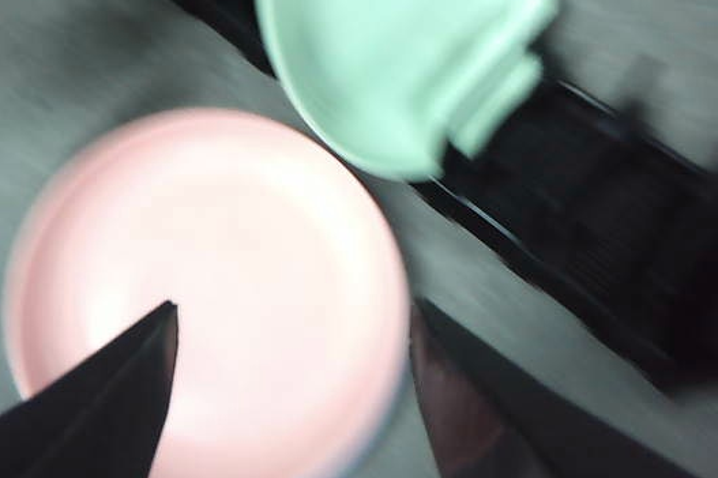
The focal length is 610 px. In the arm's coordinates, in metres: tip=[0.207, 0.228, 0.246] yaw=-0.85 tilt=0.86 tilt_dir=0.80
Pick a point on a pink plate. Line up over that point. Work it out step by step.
Pink plate: pixel (217, 211)
Where the gripper would land: (327, 426)
Gap right in the picture ≈ -0.063 m
Gap up in the picture ≈ 0.118 m
Picture right, in the arm's axes = (cos(yaw), sin(yaw)) = (cos(-0.85), sin(-0.85)) = (0.660, -0.751)
Picture up, in the arm's axes = (-sin(yaw), cos(yaw)) = (0.751, 0.660)
Move = gap right × picture right + gap up × picture up = -0.063 × (0.660, -0.751) + 0.118 × (0.751, 0.660) = (0.047, 0.125) m
Goal = tip + move = (0.207, 0.228) + (0.047, 0.125) = (0.254, 0.353) m
Length of the move = √(0.047² + 0.125²) = 0.134 m
Lined up before moving (within 0.02 m)? 0.134 ≥ 0.02, so no
